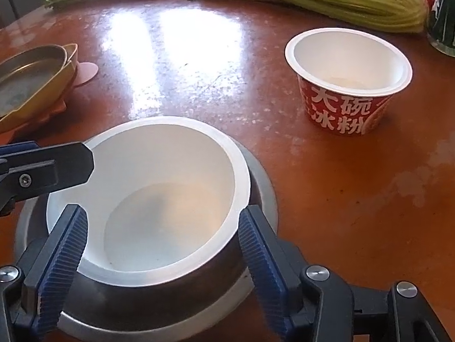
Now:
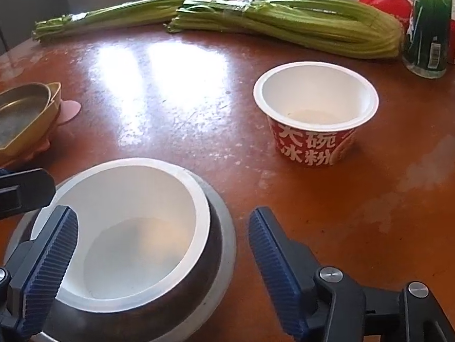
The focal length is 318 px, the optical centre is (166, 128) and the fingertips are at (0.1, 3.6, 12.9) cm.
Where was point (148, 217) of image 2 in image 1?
[177, 181]
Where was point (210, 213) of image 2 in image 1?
[249, 175]
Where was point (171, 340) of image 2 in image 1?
[204, 321]
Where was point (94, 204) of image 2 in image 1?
[117, 168]
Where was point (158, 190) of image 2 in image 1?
[190, 151]
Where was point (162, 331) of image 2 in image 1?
[193, 310]
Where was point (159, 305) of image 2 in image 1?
[190, 280]
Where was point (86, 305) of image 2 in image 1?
[107, 277]
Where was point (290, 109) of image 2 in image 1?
[322, 74]
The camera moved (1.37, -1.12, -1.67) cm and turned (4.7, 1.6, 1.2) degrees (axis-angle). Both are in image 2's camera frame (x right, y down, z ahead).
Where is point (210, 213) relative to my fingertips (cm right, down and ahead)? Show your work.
Same point in image 1: (249, 175)
Lens distortion: small
Without the rotation = (249, 175) rotated by (-4.7, -1.6, -1.2) degrees = (242, 200)
Parallax in x = 242 - 210 = 32 px
Pixels from centre = 242 - 166 = 76 px
Depth = (focal length * move right - pixels from centre * move ahead) / parallax = (318 * 1.37 - 76 * (-1.67)) / 32 = (435.66 - (-126.92)) / 32 = 562.58 / 32 = 17.6 cm
Right of the camera: about 2.5 cm
Down from the camera: about 4.9 cm
Offset = (right, down, depth) - fingertips = (2.5, 4.9, 17.6) - (0.1, 3.6, 12.9) = (2.4, 1.3, 4.7) cm
If I closed now, would that point be between the fingertips? no
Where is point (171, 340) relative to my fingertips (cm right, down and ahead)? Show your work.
Same point in image 1: (204, 321)
Lens distortion: too large to triangulate
Depth by eye: about 12.3 cm
Right of the camera: about 0.3 cm
Down from the camera: about 9.8 cm
Offset = (right, down, depth) - fingertips = (0.3, 9.8, 12.3) - (0.1, 3.6, 12.9) = (0.2, 6.2, -0.6) cm
If I closed now, would that point be between the fingertips? no
